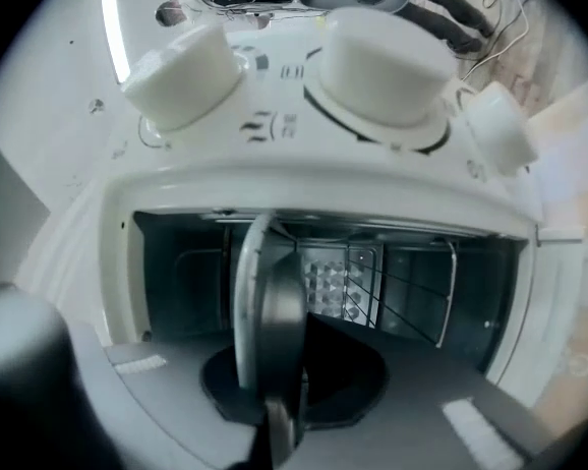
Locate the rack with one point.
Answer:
[406, 294]

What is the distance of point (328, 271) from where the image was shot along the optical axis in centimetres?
27.6

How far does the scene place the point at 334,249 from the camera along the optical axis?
0.903ft

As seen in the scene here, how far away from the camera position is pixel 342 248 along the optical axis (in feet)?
0.899

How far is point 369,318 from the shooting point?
0.870ft

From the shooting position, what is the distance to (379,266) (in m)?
0.266

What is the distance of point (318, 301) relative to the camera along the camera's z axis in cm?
27.6
